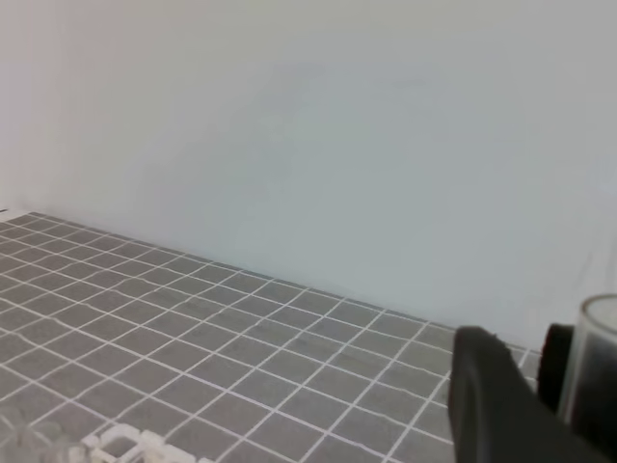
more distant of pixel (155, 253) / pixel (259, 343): pixel (155, 253)
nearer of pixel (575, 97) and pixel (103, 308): pixel (575, 97)
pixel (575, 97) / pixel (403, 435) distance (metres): 0.295
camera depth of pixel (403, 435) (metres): 0.426
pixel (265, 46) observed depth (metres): 0.597
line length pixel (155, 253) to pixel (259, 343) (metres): 0.269
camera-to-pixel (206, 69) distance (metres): 0.645
